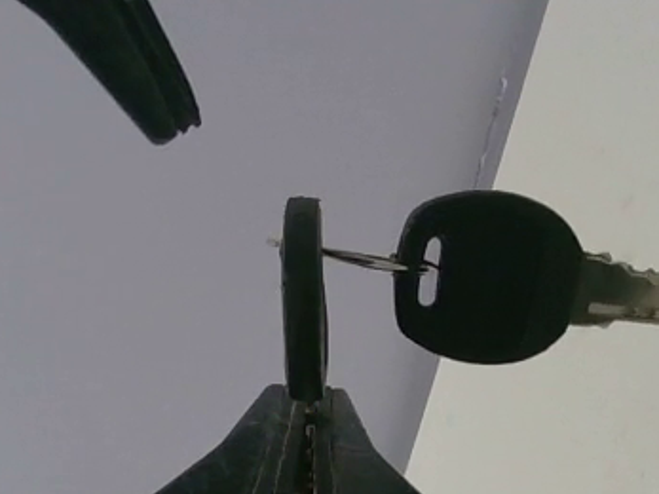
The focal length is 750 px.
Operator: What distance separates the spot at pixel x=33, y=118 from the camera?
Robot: About 24.5 in
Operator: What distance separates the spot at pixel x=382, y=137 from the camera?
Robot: About 25.5 in
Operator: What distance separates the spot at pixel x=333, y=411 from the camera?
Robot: About 4.8 in
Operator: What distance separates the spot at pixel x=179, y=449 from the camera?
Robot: About 27.6 in
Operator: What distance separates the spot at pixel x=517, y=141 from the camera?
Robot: About 22.6 in
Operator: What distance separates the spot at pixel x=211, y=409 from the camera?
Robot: About 27.3 in
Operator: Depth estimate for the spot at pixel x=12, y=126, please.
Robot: About 24.5 in
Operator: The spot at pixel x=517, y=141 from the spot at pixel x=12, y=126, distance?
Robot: About 16.0 in
